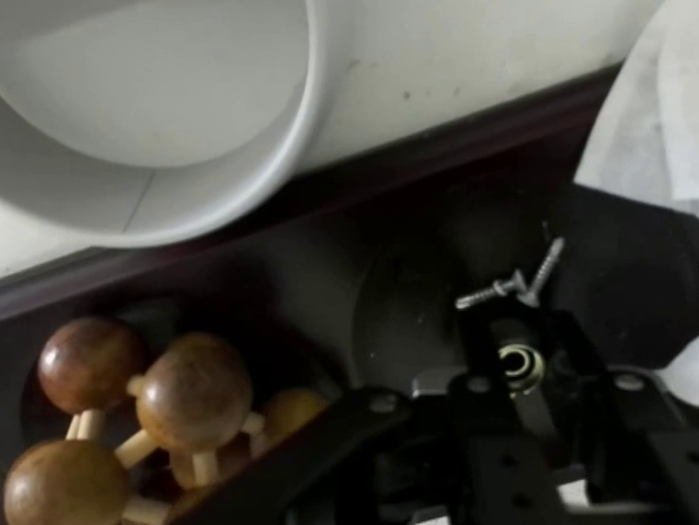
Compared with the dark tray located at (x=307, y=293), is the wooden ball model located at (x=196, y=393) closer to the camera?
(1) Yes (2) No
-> (1)
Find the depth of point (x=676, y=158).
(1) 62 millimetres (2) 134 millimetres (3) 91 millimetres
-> (2)
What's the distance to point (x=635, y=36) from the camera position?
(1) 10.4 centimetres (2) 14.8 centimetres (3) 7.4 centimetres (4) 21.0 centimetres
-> (2)
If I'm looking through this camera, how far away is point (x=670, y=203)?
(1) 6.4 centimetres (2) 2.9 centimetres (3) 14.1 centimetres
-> (3)
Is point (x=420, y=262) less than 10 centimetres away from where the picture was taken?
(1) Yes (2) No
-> (2)
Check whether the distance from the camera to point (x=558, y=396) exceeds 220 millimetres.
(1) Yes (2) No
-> (2)
